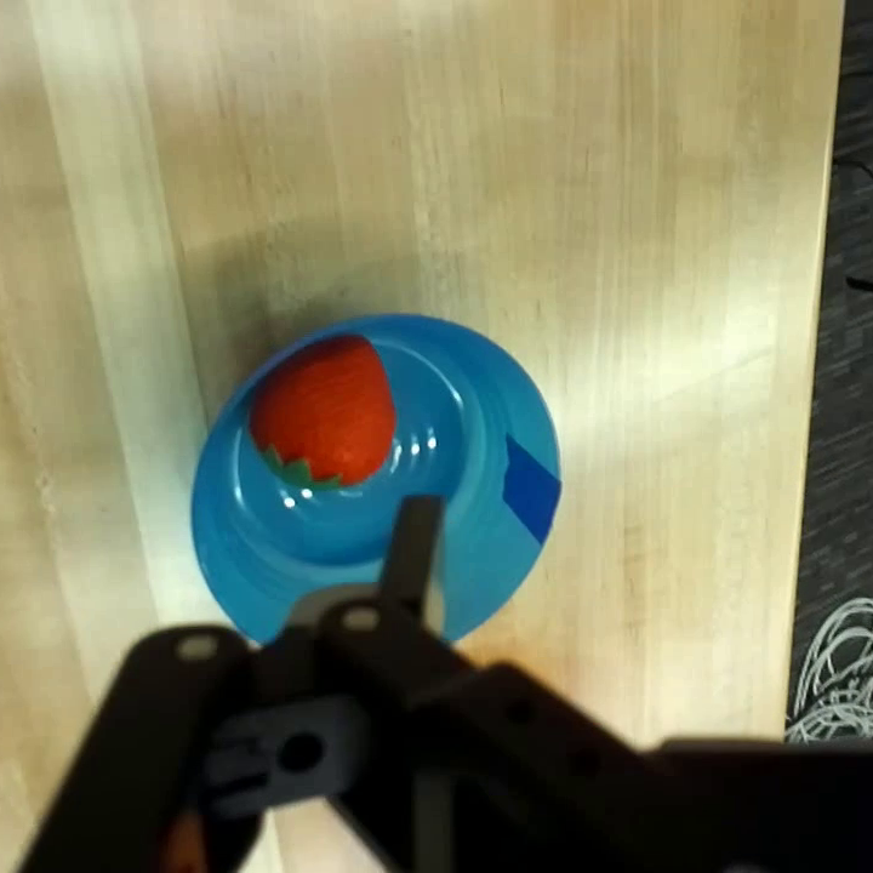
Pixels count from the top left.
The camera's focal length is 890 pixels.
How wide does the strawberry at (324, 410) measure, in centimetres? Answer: 4.4
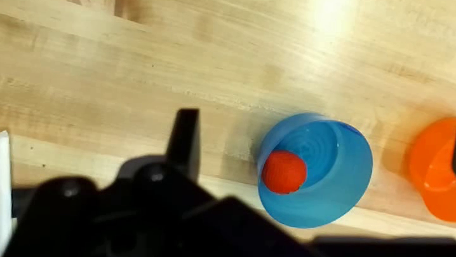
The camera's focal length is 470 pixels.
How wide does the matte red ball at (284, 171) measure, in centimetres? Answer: 4.1
